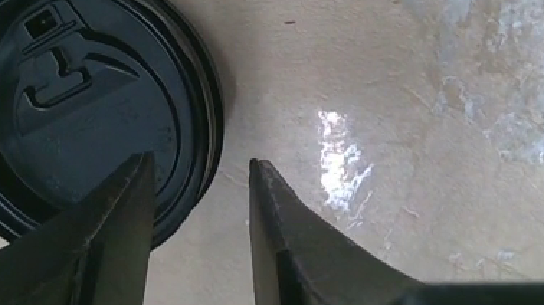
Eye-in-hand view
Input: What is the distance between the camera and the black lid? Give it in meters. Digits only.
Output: 0.174
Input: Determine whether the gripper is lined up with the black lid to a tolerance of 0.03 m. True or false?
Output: False.
